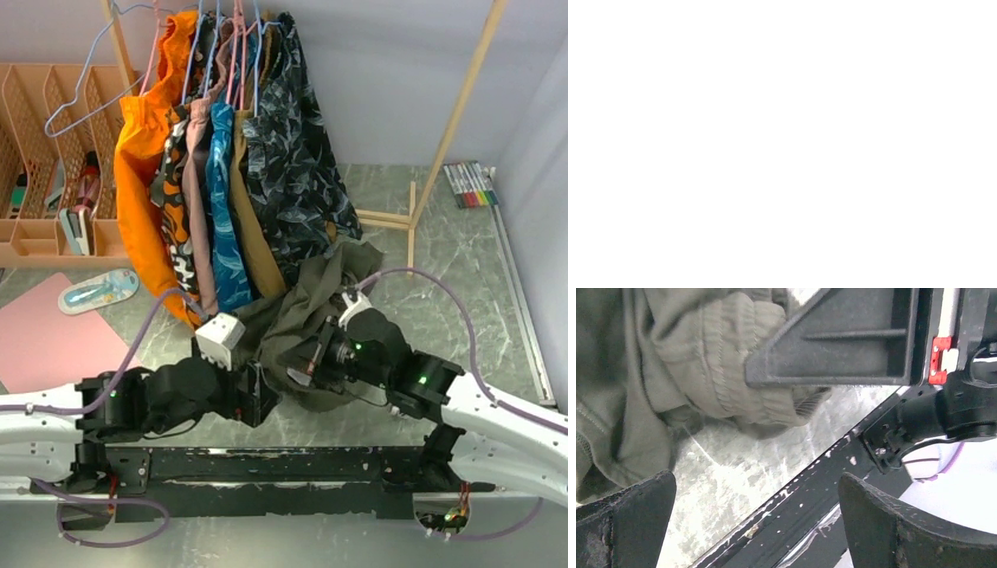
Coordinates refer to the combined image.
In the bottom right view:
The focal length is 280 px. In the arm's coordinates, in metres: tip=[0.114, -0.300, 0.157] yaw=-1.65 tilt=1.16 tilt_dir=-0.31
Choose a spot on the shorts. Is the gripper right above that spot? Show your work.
Shorts: at (591, 372)
Where the gripper would land: (691, 489)
Gap right in the image ≈ -0.091 m
Gap up in the image ≈ 0.076 m
Image right, in the arm's axes = (cos(yaw), sin(yaw)) = (cos(-1.65), sin(-1.65)) = (-0.079, -0.997)
Image up, in the arm's axes = (-sin(yaw), cos(yaw)) = (0.997, -0.079)
Move = gap right × image right + gap up × image up = -0.091 × (-0.079, -0.997) + 0.076 × (0.997, -0.079) = (0.083, 0.085) m
Goal = tip + move = (0.114, -0.300) + (0.083, 0.085) = (0.197, -0.215) m
Length of the move = √(0.083² + 0.085²) = 0.119 m
Lined up (within 0.02 m)? 0.119 ≥ 0.02, so no
